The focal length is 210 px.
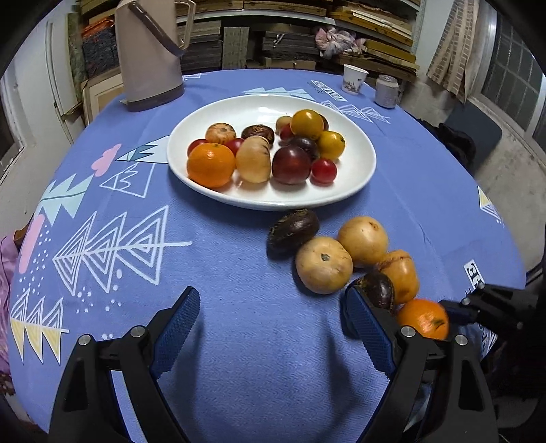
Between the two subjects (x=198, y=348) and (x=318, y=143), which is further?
(x=318, y=143)

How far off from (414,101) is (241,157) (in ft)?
6.332

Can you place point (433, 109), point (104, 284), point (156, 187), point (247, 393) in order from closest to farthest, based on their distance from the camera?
point (247, 393) → point (104, 284) → point (156, 187) → point (433, 109)

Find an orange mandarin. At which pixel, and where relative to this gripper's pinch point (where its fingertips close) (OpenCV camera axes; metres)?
[423,319], offset (0.102, 0.024, -0.024)

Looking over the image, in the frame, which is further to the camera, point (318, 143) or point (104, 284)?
point (318, 143)

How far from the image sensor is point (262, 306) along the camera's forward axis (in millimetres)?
151

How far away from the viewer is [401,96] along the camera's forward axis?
1.343 metres

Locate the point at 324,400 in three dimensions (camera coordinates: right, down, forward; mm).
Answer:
(36, 120, 110)

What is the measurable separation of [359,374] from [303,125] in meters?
0.243

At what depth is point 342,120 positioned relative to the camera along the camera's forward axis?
27.7 centimetres

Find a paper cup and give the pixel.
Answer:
(354, 78)

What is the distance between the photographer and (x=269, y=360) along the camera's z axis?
12.8 centimetres

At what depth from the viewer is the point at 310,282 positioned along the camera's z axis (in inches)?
5.73

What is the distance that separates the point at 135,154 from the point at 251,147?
210mm

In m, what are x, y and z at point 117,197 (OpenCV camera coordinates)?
(-0.192, -0.043, 0.203)

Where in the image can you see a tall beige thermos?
(147, 51)

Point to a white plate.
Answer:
(355, 184)

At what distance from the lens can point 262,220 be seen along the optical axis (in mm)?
197

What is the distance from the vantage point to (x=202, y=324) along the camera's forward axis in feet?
0.451

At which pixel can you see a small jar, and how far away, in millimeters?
(386, 90), 409 millimeters

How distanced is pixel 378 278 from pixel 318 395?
0.307 ft

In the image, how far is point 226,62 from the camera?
1.039 m
